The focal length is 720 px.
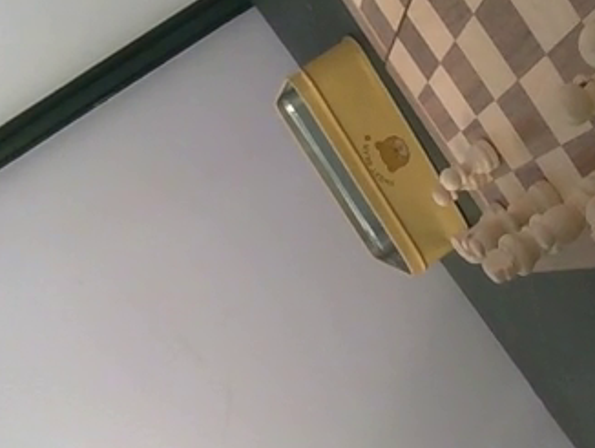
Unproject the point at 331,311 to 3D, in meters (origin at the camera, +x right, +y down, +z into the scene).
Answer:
(0.039, 0.100, 0.805)

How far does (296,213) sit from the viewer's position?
839 mm

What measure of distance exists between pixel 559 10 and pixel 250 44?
0.709m

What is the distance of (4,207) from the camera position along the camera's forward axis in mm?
884

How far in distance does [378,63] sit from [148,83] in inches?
17.89

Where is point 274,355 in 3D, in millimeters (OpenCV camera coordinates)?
(-25, 148, 800)

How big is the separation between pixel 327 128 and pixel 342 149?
1.8 cm

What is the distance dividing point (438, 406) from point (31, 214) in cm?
52.4

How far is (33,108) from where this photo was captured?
34.91 inches

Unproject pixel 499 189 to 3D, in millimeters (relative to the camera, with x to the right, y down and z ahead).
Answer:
(103, -18, 361)

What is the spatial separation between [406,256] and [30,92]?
1.737 ft

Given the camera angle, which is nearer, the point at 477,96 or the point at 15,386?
the point at 477,96

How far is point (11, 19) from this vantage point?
76.4 centimetres

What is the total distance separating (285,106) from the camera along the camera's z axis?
702 millimetres

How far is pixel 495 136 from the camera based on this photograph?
0.325m

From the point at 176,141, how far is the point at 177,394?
0.973 feet

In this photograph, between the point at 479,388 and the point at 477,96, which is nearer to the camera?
the point at 477,96

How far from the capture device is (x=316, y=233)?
83.0 cm

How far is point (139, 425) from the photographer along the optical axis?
0.798 meters

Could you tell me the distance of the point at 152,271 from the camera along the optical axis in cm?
84.2

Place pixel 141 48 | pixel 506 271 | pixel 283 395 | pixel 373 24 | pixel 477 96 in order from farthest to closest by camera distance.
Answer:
pixel 141 48
pixel 283 395
pixel 373 24
pixel 477 96
pixel 506 271

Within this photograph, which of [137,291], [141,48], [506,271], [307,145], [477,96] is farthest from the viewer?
[141,48]

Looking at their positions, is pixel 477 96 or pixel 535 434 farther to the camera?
pixel 535 434
